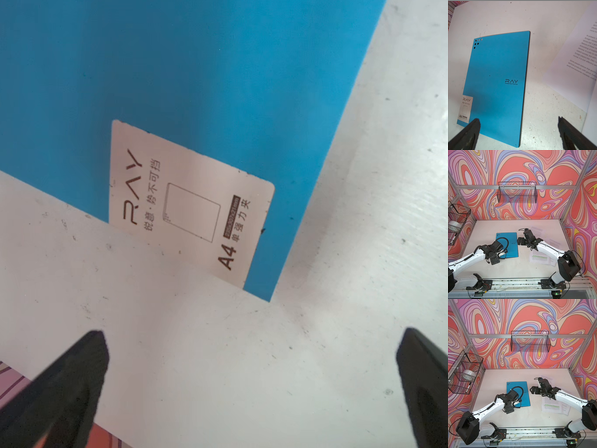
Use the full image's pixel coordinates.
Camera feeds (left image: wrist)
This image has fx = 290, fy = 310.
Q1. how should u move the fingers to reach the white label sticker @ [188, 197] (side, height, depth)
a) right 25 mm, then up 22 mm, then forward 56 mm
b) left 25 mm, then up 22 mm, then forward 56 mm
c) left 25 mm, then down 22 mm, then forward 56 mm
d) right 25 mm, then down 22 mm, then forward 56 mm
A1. b

